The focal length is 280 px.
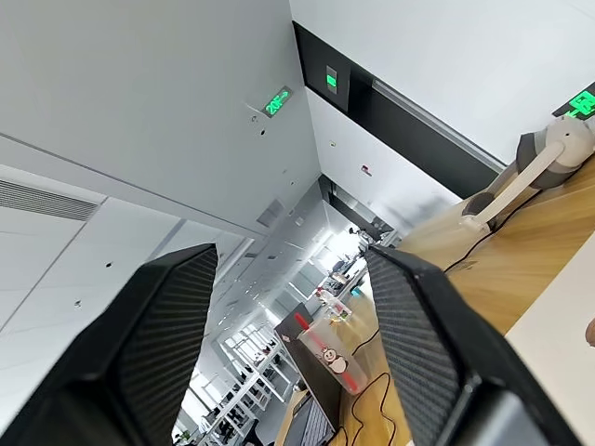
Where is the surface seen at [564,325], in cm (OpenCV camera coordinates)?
(28.0, 9.3, 29.4)

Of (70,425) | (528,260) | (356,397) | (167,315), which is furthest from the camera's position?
(356,397)

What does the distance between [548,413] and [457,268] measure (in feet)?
2.416

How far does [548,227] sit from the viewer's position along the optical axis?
47.9 centimetres

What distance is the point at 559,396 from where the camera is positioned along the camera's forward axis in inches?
9.52

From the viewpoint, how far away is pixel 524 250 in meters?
0.489

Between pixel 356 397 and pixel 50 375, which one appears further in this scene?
pixel 356 397

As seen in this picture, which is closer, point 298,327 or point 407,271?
point 407,271

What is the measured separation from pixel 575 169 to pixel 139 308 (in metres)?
0.735

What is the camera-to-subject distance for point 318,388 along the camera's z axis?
602mm

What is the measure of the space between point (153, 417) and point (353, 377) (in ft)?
2.104

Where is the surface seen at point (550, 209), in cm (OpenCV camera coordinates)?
(46.2, -5.1, 51.4)

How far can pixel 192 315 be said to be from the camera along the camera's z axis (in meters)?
0.082

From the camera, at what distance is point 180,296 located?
0.244 ft

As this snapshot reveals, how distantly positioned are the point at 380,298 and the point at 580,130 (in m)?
0.684

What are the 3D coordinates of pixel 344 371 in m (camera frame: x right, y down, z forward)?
(0.102, 0.295, 0.622)

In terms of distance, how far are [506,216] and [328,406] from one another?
59.2 cm

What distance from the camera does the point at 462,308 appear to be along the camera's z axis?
0.201ft

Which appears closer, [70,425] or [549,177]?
[70,425]

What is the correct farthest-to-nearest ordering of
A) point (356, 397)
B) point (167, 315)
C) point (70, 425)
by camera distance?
point (356, 397) → point (167, 315) → point (70, 425)

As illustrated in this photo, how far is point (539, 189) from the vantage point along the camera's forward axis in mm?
573

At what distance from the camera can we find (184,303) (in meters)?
0.076

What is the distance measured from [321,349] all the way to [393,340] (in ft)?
1.957
